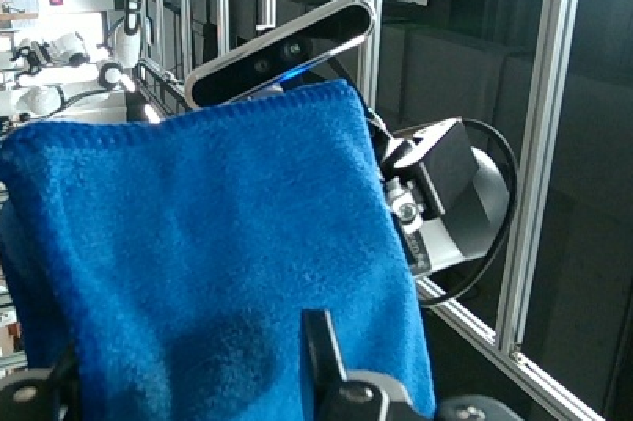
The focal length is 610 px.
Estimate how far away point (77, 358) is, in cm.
13.1
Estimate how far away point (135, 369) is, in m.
0.150
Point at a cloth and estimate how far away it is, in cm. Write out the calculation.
Location: (170, 245)
Edges: (23, 327), (390, 222)
Span in pixels = sqrt((390 - 23)^2 + (327 - 222)^2) = 382 px
True span ≈ 12.1 cm
Distance from the camera = focal length * true span / span in pixels = 610 * 12.1 / 382 = 19.3 cm
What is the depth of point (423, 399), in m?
0.193
